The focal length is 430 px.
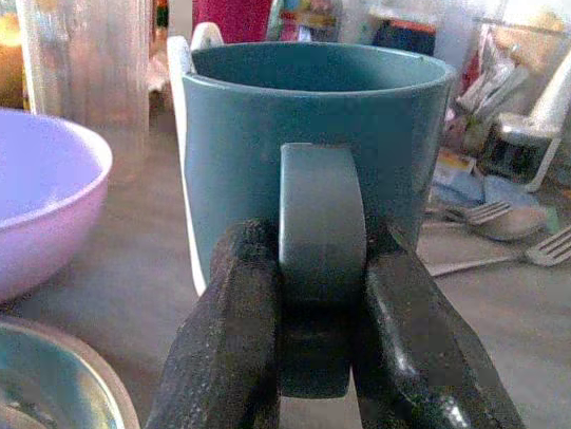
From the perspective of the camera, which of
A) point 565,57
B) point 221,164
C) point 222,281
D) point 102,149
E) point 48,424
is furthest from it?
point 565,57

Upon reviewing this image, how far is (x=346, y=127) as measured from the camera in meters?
0.09

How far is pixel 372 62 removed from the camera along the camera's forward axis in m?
0.15

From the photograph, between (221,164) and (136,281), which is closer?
(221,164)

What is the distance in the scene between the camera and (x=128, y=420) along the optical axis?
0.403 feet

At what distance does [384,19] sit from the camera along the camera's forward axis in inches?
18.93

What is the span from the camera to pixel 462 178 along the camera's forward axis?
1.366ft

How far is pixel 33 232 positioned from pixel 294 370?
0.380ft

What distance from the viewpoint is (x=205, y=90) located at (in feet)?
0.31

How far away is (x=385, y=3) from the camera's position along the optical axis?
0.48 m

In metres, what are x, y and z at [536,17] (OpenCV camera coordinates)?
(0.259, -0.203, 0.443)

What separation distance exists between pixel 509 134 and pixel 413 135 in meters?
0.38

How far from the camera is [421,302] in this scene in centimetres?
6.4

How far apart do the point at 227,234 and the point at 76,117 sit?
0.789 ft

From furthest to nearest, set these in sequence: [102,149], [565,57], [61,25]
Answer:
[565,57], [61,25], [102,149]

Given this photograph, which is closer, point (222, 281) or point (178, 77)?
point (222, 281)

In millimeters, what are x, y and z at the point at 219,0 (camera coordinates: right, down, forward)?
(-67, -215, 425)

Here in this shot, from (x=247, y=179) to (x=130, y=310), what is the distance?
130mm

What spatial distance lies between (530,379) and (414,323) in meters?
0.18

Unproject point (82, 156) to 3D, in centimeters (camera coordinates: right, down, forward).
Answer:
(-10.6, -3.0, 22.1)

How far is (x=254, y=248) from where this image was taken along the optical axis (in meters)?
0.08

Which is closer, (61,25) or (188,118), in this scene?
(188,118)

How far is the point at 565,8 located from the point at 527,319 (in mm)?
359
